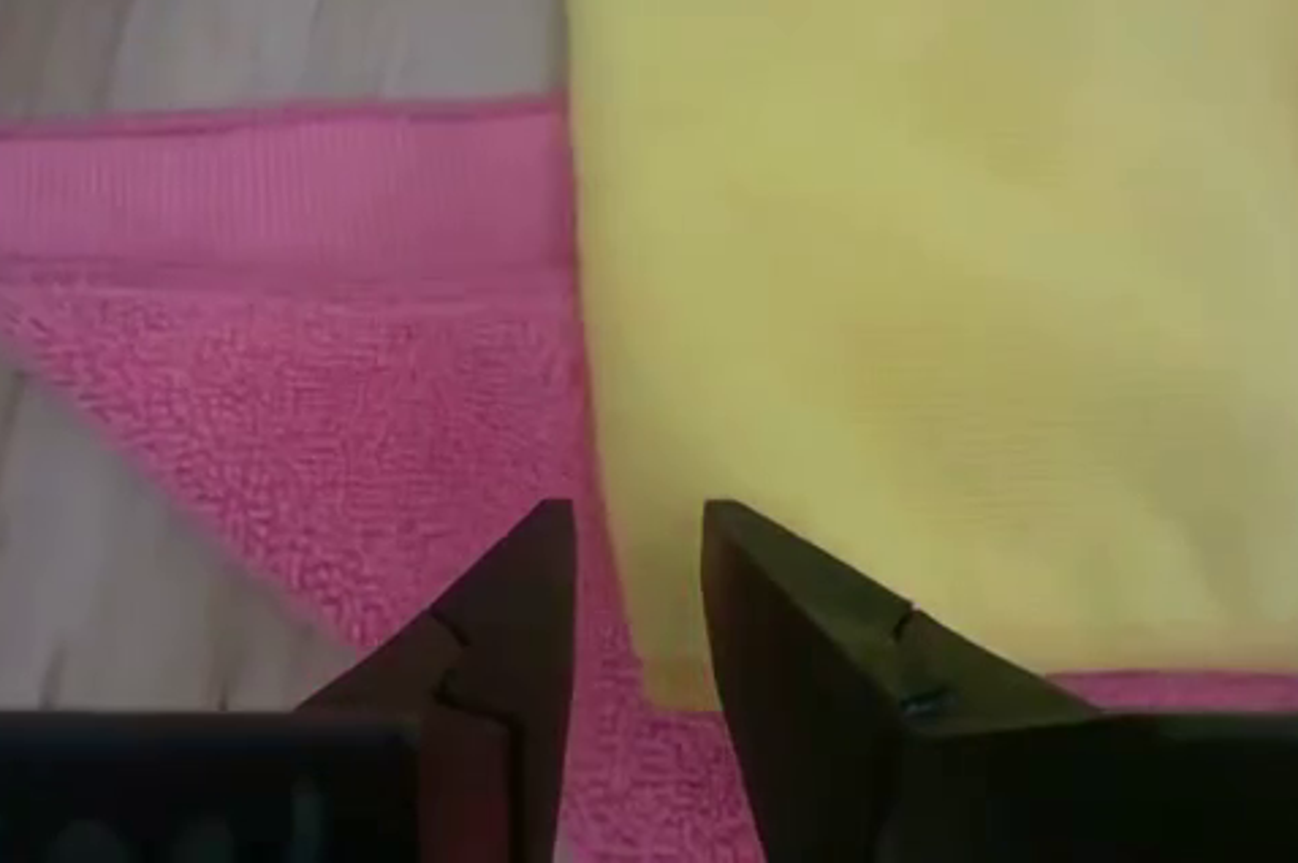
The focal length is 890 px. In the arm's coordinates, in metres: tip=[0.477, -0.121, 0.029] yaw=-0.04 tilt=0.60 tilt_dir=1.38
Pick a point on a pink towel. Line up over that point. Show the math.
Pink towel: pixel (275, 280)
Spot straight below the gripper: (601, 540)
Error right in the image ≈ -0.054 m
Error up in the image ≈ 0.043 m
Image right, in the arm's axes = (cos(yaw), sin(yaw)) = (cos(-0.04), sin(-0.04)) = (0.999, -0.040)
Image up, in the arm's axes = (-sin(yaw), cos(yaw)) = (0.040, 0.999)
Move = error right × image right + error up × image up = -0.054 × (0.999, -0.040) + 0.043 × (0.040, 0.999) = (-0.052, 0.045) m
Goal = tip + move = (0.477, -0.121) + (-0.052, 0.045) = (0.425, -0.076) m
Length of the move = √((-0.052)² + 0.045²) = 0.069 m
Lined up before the move (within 0.02 m)? 0.069 ≥ 0.02, so no
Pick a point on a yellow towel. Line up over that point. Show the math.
Yellow towel: pixel (1000, 120)
Spot straight below the gripper: (601, 540)
Error right in the image ≈ 0.069 m
Error up in the image ≈ 0.071 m
Image right, in the arm's axes = (cos(yaw), sin(yaw)) = (cos(-0.04), sin(-0.04)) = (0.999, -0.040)
Image up, in the arm's axes = (-sin(yaw), cos(yaw)) = (0.040, 0.999)
Move = error right × image right + error up × image up = 0.069 × (0.999, -0.040) + 0.071 × (0.040, 0.999) = (0.072, 0.068) m
Goal = tip + move = (0.477, -0.121) + (0.072, 0.068) = (0.549, -0.053) m
Length of the move = √(0.072² + 0.068²) = 0.099 m
Lined up before the move (within 0.02 m)? 0.099 ≥ 0.02, so no
